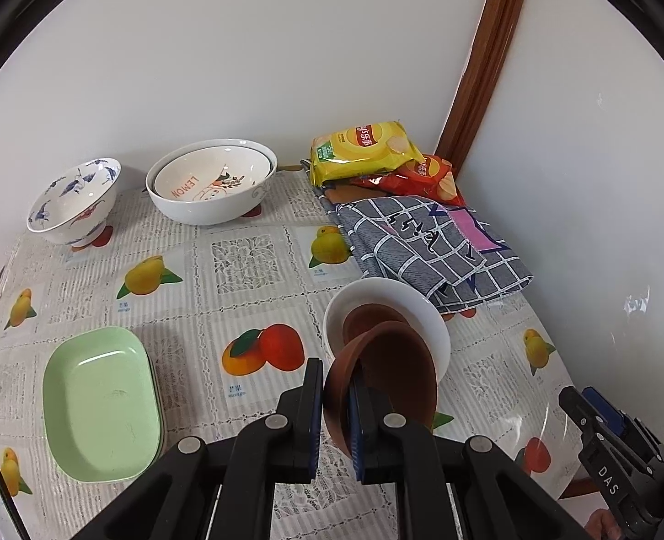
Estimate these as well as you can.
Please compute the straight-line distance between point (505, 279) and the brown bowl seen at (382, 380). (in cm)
32.5
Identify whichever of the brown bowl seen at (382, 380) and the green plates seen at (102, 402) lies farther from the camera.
green plates
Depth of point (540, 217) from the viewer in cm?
44.7
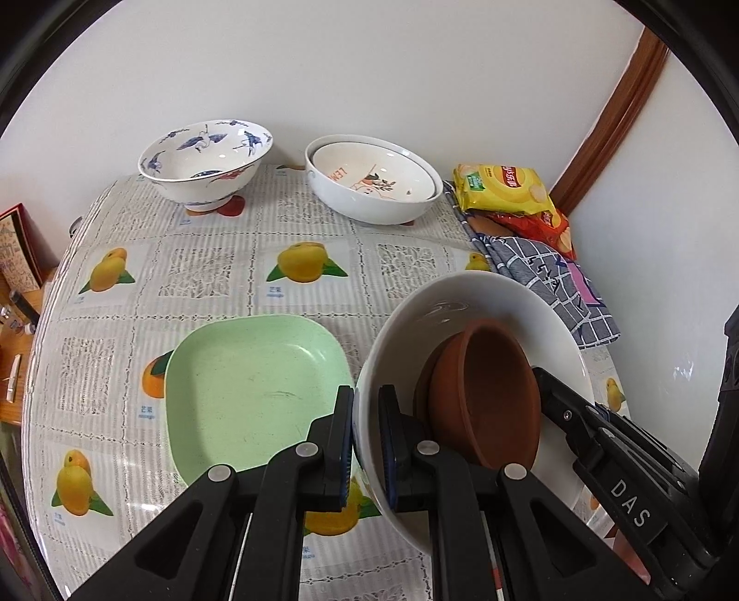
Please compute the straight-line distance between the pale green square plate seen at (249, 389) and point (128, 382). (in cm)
12.4
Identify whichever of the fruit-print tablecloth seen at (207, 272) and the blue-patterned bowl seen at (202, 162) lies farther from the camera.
blue-patterned bowl
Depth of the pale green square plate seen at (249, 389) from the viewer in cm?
21.0
